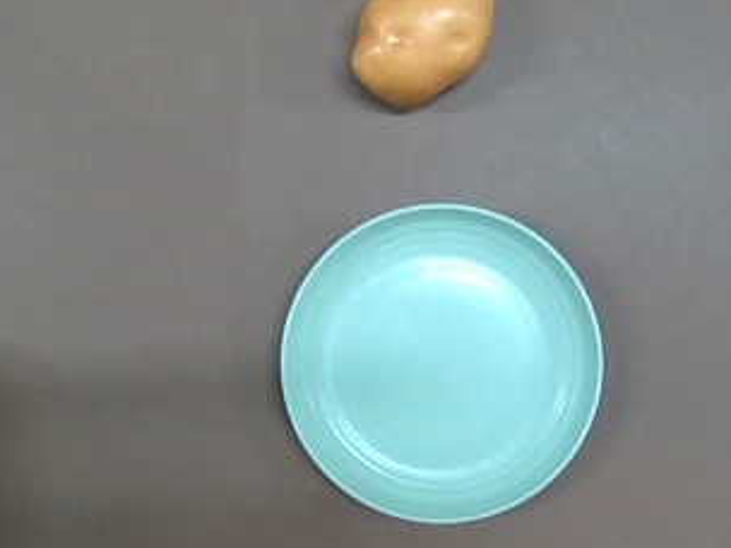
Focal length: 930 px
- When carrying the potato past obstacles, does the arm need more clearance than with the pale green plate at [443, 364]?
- no
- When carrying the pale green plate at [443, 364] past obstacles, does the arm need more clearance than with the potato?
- yes
